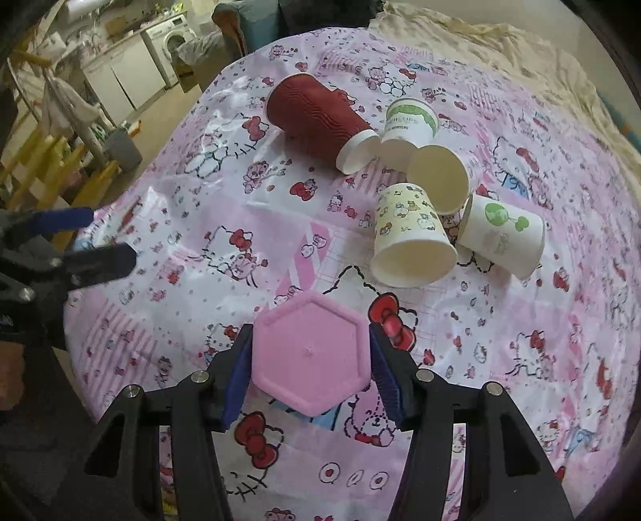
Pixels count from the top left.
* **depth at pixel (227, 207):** 25.3 centimetres
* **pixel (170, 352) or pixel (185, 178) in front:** pixel (170, 352)
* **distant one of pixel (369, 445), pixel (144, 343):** pixel (144, 343)
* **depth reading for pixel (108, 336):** 16.9 centimetres
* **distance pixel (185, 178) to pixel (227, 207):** 7.9 centimetres
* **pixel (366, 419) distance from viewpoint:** 15.2 centimetres
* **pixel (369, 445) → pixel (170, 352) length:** 17.3 centimetres
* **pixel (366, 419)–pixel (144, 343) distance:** 19.4 centimetres
